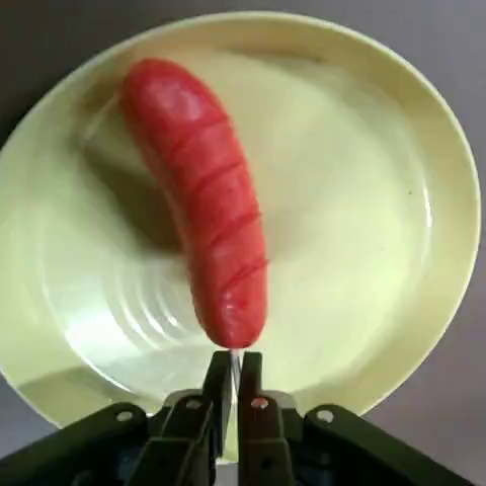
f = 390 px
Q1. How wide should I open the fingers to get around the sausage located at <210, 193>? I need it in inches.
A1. Somewhere near 1.0 in.

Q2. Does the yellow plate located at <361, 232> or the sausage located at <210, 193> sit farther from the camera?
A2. Farther: the yellow plate

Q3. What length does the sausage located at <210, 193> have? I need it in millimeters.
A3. Roughly 89 mm at its longest.

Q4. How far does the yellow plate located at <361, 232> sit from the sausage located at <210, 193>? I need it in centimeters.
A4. About 7.9 cm, straight-line.

